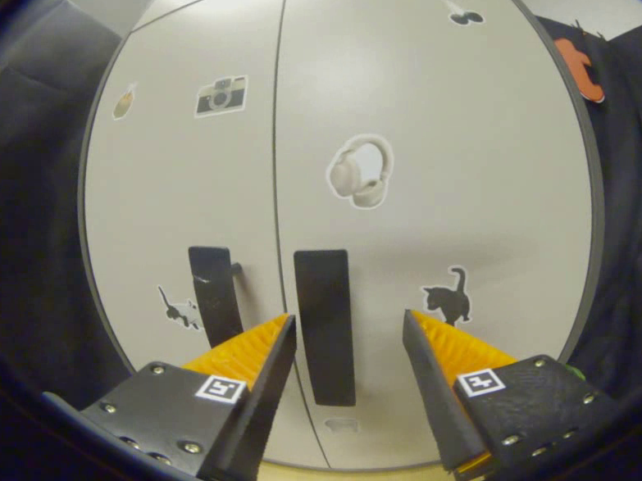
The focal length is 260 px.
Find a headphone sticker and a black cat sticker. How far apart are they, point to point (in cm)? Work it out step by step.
Headphone sticker: pixel (355, 185), depth ≈ 17.6 cm
Black cat sticker: pixel (446, 298), depth ≈ 17.0 cm
Offset across the image ≈ 11.3 cm
Depth offset = 17.6 − 17.0 = 0.6 cm
Total distance = √(offset across the image² + depth offset²) = √(11.3² + 0.6²) = 11.3 cm
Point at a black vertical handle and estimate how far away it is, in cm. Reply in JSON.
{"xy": [322, 267], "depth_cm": 14.1}
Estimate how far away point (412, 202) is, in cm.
17.2
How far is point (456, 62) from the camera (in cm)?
16.6
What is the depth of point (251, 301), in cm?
18.4
